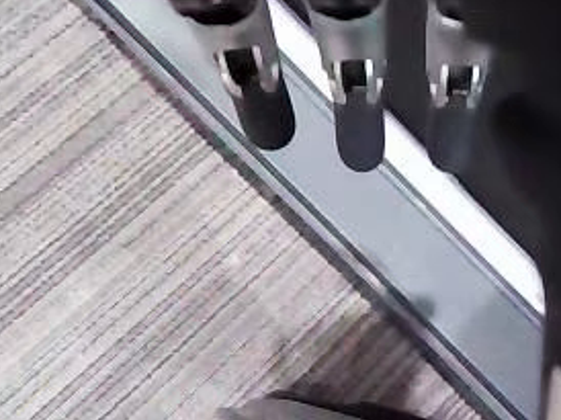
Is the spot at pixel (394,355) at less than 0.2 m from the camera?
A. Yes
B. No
B

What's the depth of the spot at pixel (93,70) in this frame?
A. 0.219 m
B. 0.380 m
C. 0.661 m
C

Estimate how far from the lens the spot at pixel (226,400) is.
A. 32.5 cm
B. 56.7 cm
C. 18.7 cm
B

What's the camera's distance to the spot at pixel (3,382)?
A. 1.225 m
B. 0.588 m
B

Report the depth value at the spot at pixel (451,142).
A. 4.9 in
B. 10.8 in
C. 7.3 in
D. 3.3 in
C

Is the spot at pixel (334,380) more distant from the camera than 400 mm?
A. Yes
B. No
A

